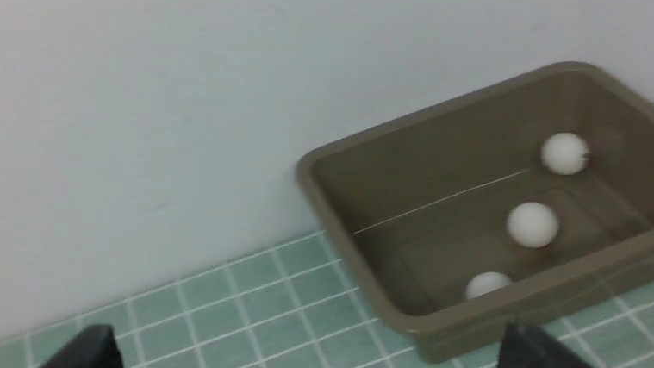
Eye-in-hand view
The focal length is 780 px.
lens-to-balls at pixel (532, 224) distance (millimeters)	666
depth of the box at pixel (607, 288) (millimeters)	622
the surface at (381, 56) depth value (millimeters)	653
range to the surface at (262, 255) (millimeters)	731
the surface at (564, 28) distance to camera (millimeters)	704
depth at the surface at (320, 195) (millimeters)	637
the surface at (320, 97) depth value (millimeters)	658
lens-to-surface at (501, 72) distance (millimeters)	713
